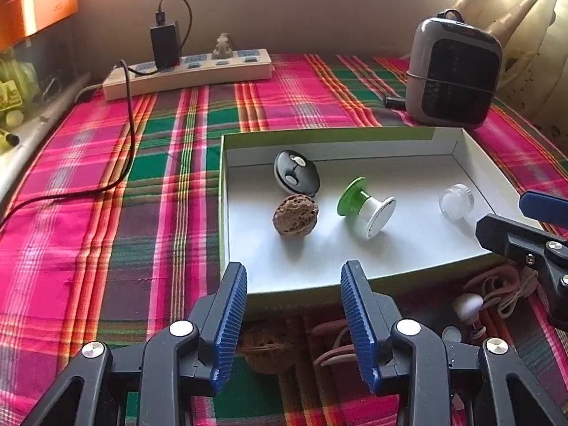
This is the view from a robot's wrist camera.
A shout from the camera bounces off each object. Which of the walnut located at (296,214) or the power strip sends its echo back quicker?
the walnut
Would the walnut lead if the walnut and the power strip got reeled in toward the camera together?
yes
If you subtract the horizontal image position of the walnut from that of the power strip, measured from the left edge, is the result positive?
no
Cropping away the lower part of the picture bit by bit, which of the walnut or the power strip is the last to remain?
the power strip
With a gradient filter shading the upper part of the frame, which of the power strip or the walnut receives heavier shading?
the power strip
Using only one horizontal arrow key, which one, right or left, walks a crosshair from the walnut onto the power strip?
left
